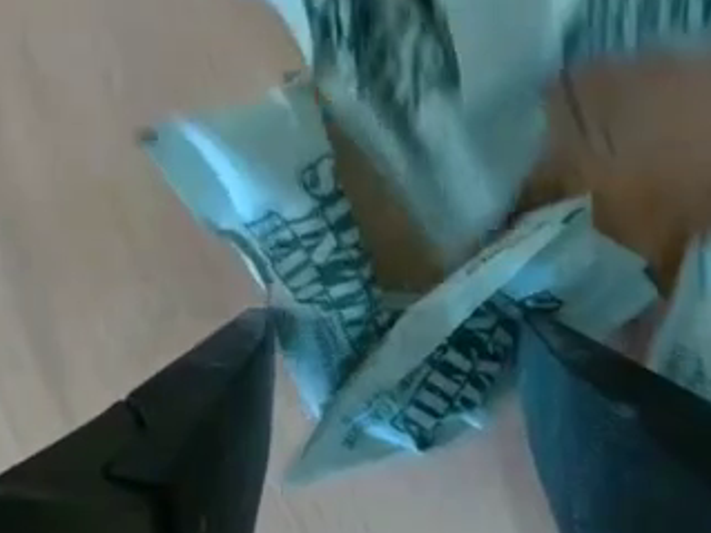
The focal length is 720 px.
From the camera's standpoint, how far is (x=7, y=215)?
10.6cm

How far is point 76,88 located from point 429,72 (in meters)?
0.050

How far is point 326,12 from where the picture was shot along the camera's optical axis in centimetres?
8.7

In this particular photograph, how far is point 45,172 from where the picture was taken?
104 millimetres

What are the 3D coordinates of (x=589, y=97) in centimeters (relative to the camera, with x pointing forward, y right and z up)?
(9.9, 3.2, 2.3)

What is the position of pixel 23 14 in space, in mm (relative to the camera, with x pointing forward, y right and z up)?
(98, -47, 35)

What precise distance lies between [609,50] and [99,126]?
0.070 metres

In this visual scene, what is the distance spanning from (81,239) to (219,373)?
0.123 feet

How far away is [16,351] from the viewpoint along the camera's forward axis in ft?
0.365

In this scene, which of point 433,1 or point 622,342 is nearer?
point 433,1

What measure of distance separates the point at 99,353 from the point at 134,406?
1.58 inches

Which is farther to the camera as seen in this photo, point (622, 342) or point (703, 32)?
point (622, 342)

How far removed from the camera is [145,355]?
0.364 ft

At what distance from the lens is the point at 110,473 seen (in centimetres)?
6.1

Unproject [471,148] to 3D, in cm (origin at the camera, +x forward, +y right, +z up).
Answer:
(9.1, 1.5, 1.5)

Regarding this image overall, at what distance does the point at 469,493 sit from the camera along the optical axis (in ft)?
0.379

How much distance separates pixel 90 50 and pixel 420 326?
60mm

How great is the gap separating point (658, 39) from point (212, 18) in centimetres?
5.8

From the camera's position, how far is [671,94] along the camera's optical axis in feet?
0.324

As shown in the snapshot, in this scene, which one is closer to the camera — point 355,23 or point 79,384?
point 355,23

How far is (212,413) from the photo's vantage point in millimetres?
74
